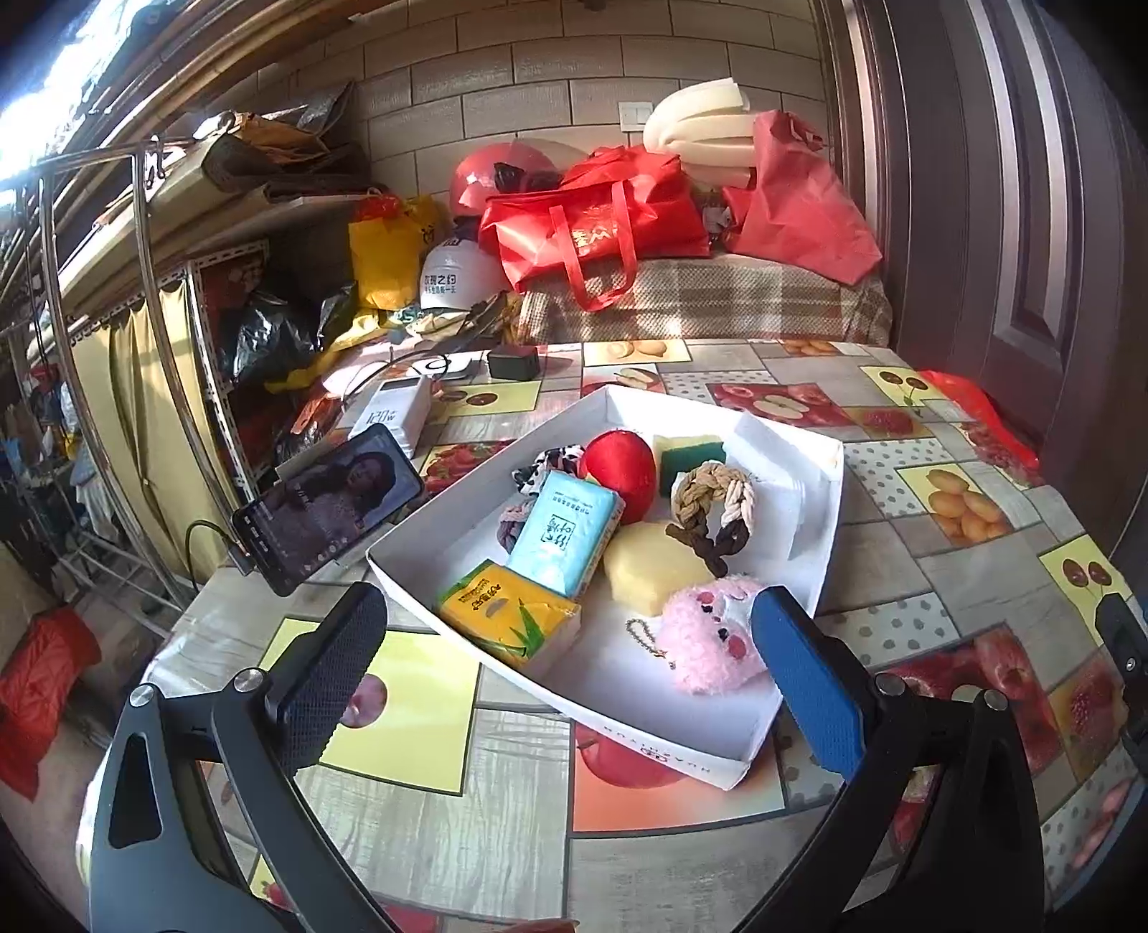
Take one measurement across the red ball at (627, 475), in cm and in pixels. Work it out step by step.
True span ≈ 5.9 cm
Endpoints: (594, 437), (652, 504)
Apparent span = √((652 − 594)² + (504 − 437)²) = 89 px
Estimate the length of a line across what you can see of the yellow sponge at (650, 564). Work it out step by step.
True span ≈ 5.2 cm
Endpoints: (610, 590), (682, 544)
Apparent span = √((682 − 610)² + (590 − 544)²) = 85 px
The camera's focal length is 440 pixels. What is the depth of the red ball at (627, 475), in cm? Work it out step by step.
Depth = focal length × true span / apparent span = 440 × 5.9 / 89 = 29.2 cm
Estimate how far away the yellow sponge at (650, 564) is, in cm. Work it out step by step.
Depth = focal length × true span / apparent span = 440 × 5.2 / 85 = 26.9 cm
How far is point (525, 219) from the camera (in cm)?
70.7
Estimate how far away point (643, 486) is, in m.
0.290
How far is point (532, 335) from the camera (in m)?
0.822
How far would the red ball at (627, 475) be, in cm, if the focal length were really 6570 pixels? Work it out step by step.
Depth = focal length × true span / apparent span = 6570 × 5.9 / 89 = 435.5 cm
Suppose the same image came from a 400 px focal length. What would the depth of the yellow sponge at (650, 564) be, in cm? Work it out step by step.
Depth = focal length × true span / apparent span = 400 × 5.2 / 85 = 24.5 cm
